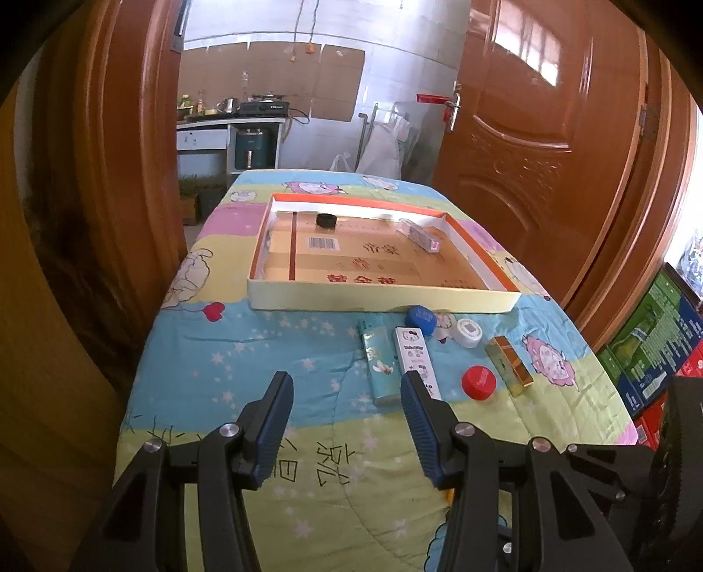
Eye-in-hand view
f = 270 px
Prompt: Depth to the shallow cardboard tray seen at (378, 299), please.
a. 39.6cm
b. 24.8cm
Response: b

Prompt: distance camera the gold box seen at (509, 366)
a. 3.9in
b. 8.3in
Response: b

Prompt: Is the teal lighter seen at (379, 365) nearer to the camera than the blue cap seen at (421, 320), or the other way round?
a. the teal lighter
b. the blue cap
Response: a

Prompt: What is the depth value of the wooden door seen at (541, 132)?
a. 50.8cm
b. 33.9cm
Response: a

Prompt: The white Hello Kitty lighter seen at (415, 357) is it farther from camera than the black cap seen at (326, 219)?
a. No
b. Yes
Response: a

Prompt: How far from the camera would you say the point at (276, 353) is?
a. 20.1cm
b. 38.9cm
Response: a

